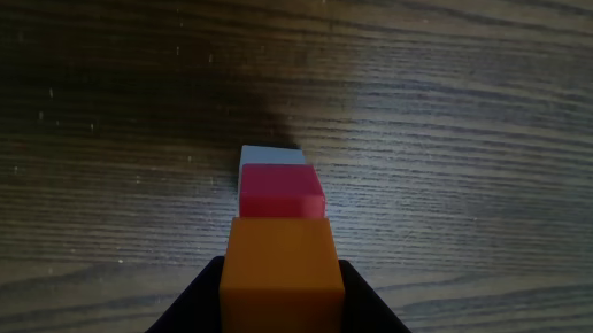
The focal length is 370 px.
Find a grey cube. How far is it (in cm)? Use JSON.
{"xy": [266, 154], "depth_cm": 15.4}
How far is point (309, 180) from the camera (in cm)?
11.7
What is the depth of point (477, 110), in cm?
16.0
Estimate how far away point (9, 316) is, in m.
0.177
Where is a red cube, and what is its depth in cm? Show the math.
Position in the image: (283, 191)
Edge pixels: (240, 190), (323, 190)
Apparent size = 323 - 240 = 83 px
Physical size: about 2.4 cm
Depth = focal length * physical size / apparent size = 370 * 2.4 / 83 = 10.7 cm
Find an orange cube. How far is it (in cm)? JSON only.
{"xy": [283, 297], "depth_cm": 7.5}
